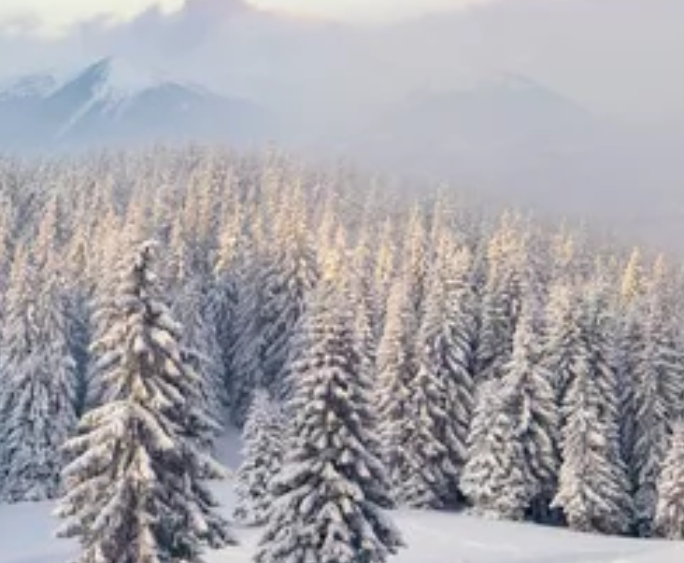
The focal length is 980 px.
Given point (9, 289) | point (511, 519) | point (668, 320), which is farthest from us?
point (9, 289)

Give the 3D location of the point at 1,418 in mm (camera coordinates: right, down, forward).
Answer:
(-24457, 9945, 70175)

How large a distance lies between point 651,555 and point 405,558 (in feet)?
62.5

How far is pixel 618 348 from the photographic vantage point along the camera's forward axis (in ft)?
220

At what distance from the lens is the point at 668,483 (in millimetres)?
49404

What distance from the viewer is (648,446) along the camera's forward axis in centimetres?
5986

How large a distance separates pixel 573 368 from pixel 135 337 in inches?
1439

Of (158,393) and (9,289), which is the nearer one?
(158,393)

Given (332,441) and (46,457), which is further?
(46,457)

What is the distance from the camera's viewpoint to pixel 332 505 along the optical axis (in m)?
24.9

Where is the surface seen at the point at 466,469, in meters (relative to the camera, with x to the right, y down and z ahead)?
(6.86, 10.37, 53.15)

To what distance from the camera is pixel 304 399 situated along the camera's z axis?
26.5 meters

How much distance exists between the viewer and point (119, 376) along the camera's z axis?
25.6 metres

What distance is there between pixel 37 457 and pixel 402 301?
1079 inches

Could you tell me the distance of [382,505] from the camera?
2730 cm

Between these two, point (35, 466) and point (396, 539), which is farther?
point (35, 466)

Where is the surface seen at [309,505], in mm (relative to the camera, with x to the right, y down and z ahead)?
(-840, 5855, 25153)

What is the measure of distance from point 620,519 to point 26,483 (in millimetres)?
39388

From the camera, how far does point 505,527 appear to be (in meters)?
44.2

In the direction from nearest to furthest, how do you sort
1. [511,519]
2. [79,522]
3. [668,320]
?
1. [79,522]
2. [511,519]
3. [668,320]

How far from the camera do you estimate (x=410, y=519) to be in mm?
46043

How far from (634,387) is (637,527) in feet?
29.3

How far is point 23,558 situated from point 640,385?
37869 mm
